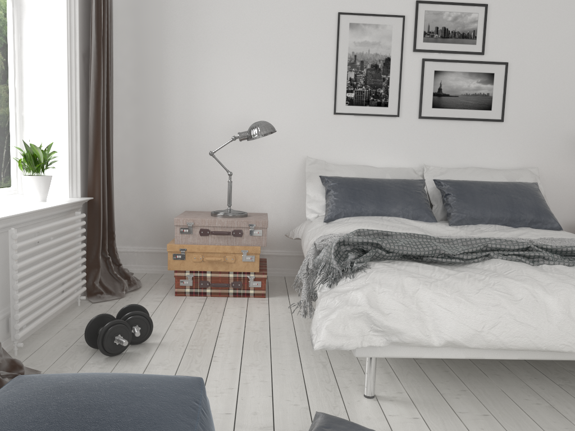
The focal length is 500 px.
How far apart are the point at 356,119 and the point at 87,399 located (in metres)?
3.40

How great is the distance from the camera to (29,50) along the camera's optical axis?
10.3 feet

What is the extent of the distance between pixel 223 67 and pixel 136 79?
70cm

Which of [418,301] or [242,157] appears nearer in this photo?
[418,301]

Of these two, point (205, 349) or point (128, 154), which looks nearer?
point (205, 349)

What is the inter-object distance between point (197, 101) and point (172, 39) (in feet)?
1.70

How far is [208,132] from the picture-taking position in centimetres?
407

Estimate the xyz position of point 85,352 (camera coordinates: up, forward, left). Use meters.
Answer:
(-0.67, 2.44, 0.99)

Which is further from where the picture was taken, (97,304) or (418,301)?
(97,304)

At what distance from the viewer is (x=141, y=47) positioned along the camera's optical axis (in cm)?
397

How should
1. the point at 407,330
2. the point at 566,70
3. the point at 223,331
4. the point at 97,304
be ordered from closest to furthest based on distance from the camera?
1. the point at 407,330
2. the point at 223,331
3. the point at 97,304
4. the point at 566,70

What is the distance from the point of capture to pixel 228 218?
353 cm

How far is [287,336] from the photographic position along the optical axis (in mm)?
2764

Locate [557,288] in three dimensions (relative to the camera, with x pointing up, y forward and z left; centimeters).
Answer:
(-29, 200, -109)

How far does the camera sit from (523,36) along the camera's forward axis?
13.5ft

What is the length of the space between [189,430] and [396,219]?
8.46 feet

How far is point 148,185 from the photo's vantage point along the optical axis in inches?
161

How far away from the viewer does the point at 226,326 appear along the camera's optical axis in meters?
2.90

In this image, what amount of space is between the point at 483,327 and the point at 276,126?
2631mm

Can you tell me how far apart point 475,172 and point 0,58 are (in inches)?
134

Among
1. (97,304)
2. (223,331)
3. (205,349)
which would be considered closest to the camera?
(205,349)

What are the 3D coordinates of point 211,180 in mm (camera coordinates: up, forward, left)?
(286, 4118, 629)

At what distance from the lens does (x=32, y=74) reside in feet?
10.4
